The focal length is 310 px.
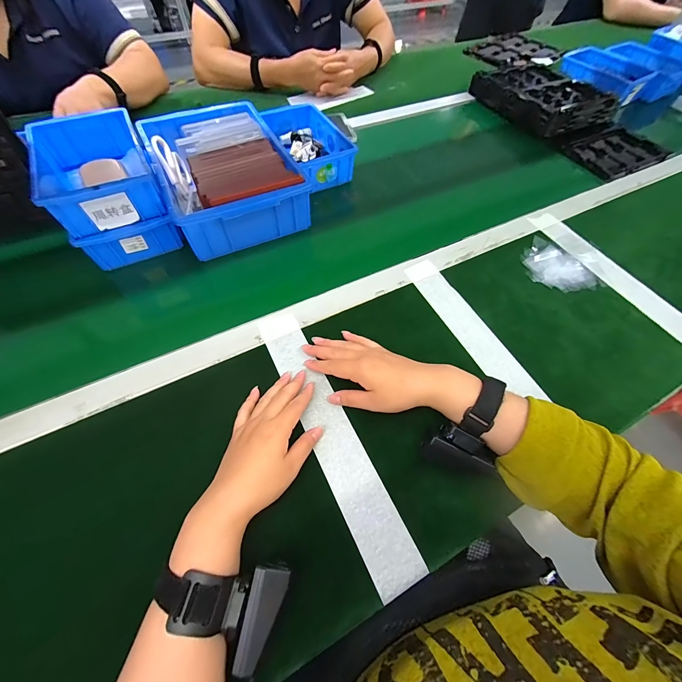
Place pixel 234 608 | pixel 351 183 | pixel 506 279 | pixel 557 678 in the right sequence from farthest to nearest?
pixel 351 183 → pixel 506 279 → pixel 234 608 → pixel 557 678

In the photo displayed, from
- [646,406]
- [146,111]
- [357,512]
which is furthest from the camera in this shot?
[146,111]

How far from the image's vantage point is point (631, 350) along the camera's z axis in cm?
41.3

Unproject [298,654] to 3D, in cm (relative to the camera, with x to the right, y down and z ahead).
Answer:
(-3.6, 26.6, 25.9)

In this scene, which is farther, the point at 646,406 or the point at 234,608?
the point at 646,406

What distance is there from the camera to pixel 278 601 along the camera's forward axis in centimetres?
24.5

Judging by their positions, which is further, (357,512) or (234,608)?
(357,512)

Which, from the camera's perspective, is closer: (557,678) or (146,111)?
(557,678)

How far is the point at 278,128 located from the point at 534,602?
813mm

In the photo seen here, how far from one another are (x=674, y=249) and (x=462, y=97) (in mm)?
636

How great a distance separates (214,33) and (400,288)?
836 millimetres

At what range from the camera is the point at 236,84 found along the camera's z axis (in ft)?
2.499

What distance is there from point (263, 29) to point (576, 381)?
1116 millimetres

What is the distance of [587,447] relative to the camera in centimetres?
28.3

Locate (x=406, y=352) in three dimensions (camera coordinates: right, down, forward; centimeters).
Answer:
(8.7, 1.5, 40.4)

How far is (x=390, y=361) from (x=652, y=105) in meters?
1.203

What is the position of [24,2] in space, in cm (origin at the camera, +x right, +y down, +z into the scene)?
(-65.0, -69.7, 62.7)

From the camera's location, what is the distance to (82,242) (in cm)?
41.7

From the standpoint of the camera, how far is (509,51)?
3.196 ft

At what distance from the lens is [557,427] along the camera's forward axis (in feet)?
0.958

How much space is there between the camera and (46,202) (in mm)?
364

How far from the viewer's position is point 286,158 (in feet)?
1.628

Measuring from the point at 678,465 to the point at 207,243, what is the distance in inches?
66.18
